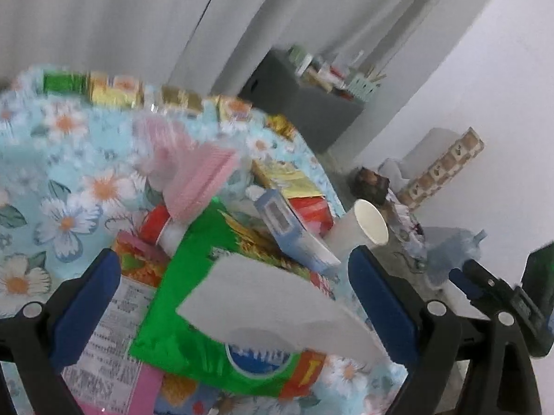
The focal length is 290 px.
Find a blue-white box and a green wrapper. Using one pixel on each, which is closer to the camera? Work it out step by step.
Blue-white box: at (289, 235), depth ≈ 26.3 cm
Green wrapper: at (170, 318), depth ≈ 19.7 cm
Comparison: 19.7 < 26.3
Closer: green wrapper
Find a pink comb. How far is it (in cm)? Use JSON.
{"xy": [201, 178], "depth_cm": 25.0}
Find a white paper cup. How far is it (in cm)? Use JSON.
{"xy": [365, 225], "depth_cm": 37.7}
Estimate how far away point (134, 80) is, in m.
0.434
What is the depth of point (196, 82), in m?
1.194
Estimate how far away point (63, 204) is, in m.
0.253
